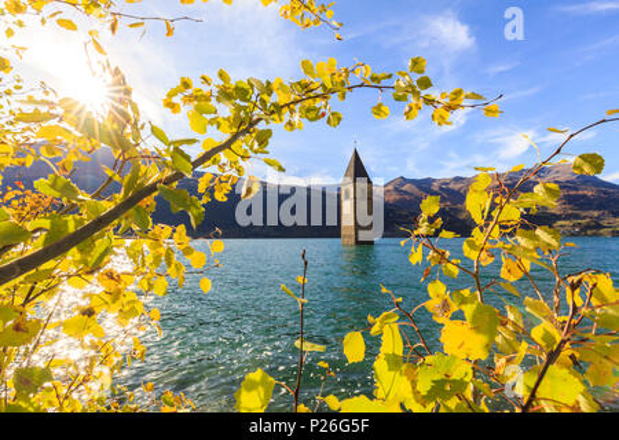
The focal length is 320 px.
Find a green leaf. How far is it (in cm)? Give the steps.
Position in the image: (471, 333)
Opposite edges: (449, 354), (495, 311)
Apparent span = sqrt((495 - 449)^2 + (354 - 311)^2) = 63 px
Physical span: about 6.3 cm
Distance = focal length * physical span / apparent span = 320 * 6.3 / 63 = 32.0 cm
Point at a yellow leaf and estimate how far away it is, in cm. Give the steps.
Position in the image: (255, 392)
Opposite edges: (242, 411), (266, 373)
Apparent span = sqrt((266 - 242)^2 + (411 - 373)^2) = 45 px
Physical span: about 4.7 cm
Distance = focal length * physical span / apparent span = 320 * 4.7 / 45 = 33.4 cm
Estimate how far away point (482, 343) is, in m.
0.312
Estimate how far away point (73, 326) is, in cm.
46.1
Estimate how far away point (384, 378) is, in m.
0.343
